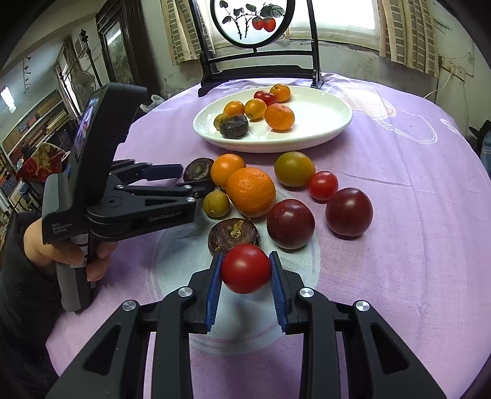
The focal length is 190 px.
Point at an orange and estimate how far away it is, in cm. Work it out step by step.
Position in the image: (251, 191)
Edge pixels: (234, 205), (269, 176)
Apparent size = sqrt((269 - 234)^2 + (205 - 176)^2) = 45 px
Actual size: about 3.8 cm
Distance from the camera = focal length * actual size / apparent size = 190 * 3.8 / 45 = 16.0 cm
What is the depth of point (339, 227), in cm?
13.5
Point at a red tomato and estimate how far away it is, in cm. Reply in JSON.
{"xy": [246, 266], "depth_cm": 10.0}
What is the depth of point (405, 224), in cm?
13.7
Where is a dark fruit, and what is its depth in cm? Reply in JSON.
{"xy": [290, 223], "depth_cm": 13.3}
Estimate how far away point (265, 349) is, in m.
0.103
